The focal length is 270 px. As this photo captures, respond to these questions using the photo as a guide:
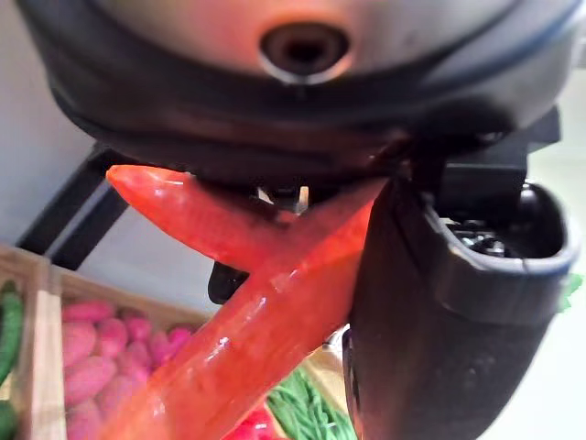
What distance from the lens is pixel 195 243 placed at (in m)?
0.093

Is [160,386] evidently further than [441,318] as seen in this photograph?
Yes

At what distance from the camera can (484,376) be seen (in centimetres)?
4.9

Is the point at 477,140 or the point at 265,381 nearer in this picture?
the point at 477,140

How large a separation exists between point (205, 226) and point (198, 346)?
3.8 cm

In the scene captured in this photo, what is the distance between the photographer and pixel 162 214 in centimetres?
9.3

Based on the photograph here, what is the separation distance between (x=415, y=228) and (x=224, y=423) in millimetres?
73

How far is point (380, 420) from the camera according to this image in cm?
6.6

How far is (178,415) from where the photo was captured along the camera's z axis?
7.3cm

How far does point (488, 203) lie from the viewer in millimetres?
51

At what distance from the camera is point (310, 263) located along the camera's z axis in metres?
0.077

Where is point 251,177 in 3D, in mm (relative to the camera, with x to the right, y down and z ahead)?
(-13, -14, 66)

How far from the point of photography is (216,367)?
75 mm

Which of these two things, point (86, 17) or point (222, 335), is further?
point (222, 335)

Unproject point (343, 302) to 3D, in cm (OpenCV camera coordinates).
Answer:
(1.1, 2.0, 7.9)

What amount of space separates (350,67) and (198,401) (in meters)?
0.085

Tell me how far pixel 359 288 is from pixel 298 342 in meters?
0.024

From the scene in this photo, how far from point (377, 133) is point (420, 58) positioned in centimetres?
1.3

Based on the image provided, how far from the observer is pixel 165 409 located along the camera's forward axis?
7.2 centimetres

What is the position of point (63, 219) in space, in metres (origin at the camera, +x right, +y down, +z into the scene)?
(-0.450, -0.029, 0.504)

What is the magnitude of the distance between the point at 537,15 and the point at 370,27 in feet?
0.075
